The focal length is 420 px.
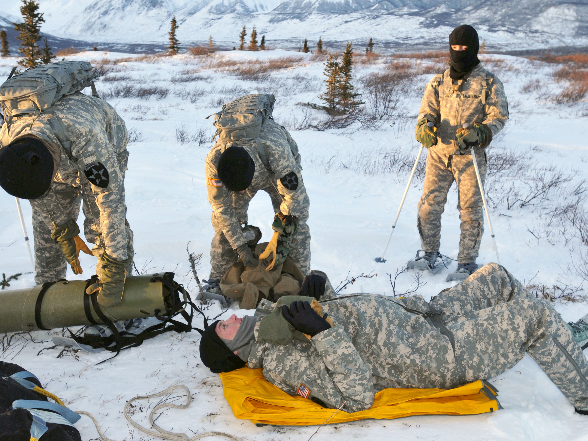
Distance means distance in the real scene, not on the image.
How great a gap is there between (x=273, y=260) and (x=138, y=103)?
1222 centimetres

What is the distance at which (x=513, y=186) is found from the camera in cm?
649

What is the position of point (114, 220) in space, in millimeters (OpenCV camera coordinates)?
(-1215, 2, 2843)

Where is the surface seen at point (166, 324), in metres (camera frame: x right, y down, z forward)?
(-0.98, 0.79, 3.21)

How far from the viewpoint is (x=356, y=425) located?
2215 mm

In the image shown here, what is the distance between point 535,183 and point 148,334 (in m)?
6.24

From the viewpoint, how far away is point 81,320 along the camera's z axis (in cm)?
298

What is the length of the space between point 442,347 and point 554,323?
601mm

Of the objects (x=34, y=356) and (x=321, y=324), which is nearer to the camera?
(x=321, y=324)

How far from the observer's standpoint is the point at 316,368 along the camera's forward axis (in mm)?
2336

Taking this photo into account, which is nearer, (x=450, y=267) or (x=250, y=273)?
(x=250, y=273)

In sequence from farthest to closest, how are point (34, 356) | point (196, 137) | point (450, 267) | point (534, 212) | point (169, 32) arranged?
point (169, 32), point (196, 137), point (534, 212), point (450, 267), point (34, 356)

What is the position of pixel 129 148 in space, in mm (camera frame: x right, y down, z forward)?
(-3071, -1355, 7846)

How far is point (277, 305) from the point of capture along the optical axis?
2.50 m

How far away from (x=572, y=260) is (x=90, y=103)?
15.6 ft

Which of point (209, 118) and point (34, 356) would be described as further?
point (209, 118)

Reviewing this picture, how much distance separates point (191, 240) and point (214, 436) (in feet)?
9.64

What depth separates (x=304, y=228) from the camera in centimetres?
380

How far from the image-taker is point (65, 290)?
3004mm

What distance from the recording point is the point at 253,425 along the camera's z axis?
7.29 feet

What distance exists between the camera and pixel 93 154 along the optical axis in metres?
2.67

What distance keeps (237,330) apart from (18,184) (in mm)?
1459

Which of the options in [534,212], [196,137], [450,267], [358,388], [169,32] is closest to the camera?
[358,388]
